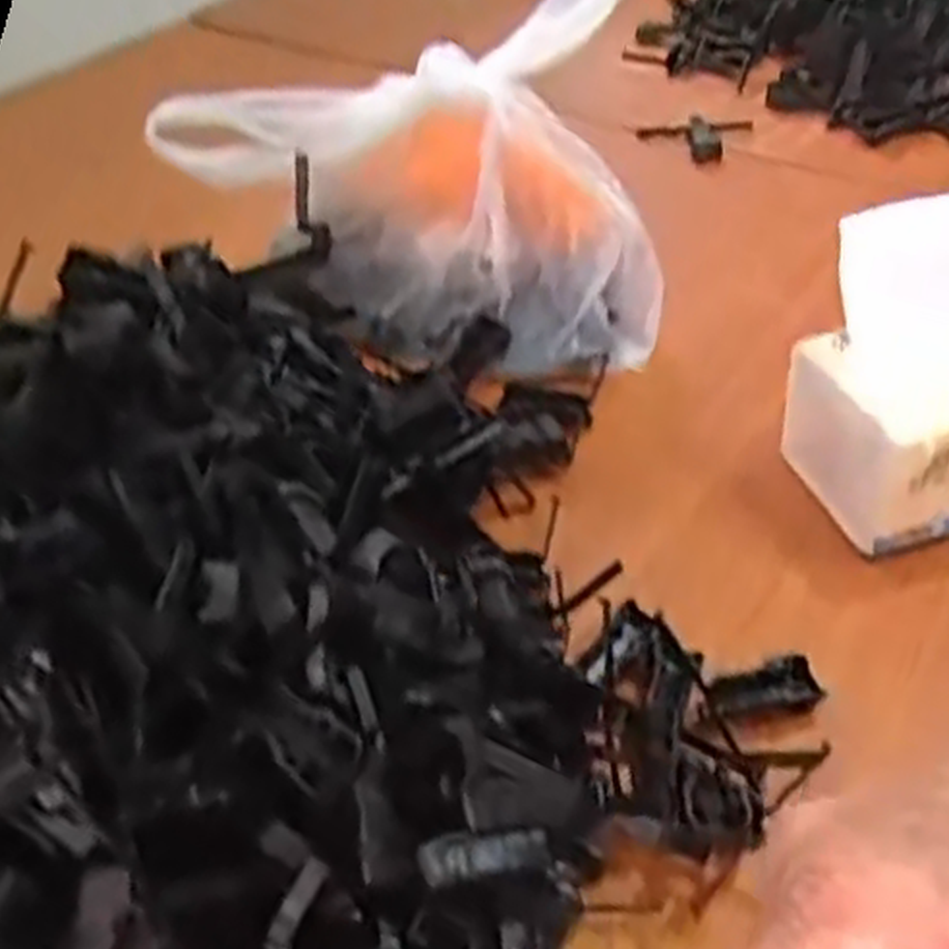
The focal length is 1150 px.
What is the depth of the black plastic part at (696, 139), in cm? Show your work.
Edge pixels: (635, 135), (752, 122)
True size ≈ 8.9 cm
Apparent size = √((752 - 635)² + (135 - 122)²) = 118 px
Distance from the camera = focal length × true size / apparent size = 1150 × 8.9 / 118 = 86.7 cm
